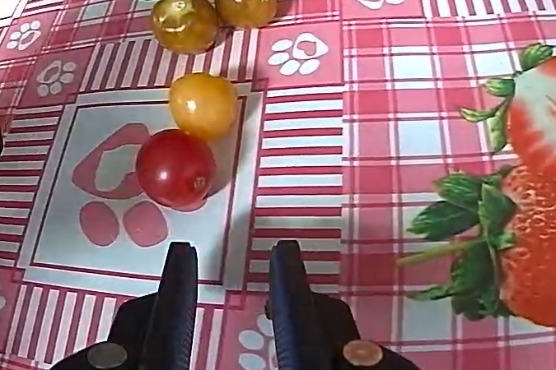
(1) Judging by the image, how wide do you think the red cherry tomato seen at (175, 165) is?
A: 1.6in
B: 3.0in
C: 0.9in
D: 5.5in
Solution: C
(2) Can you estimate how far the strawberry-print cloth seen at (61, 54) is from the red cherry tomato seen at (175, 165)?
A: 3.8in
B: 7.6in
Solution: A
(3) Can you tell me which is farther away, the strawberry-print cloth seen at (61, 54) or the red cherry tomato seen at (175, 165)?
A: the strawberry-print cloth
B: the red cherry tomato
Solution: A
